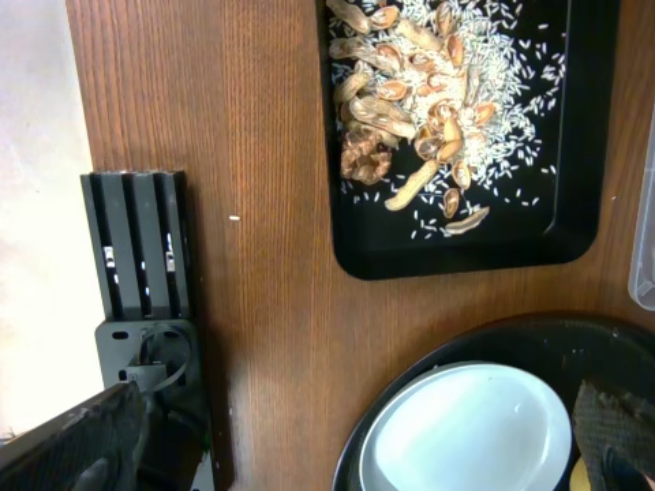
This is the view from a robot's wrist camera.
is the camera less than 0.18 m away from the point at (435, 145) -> No.
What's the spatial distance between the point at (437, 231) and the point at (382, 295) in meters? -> 0.07 m.
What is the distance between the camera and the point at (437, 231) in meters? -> 0.33 m.
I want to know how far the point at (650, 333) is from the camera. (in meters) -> 0.35 m.
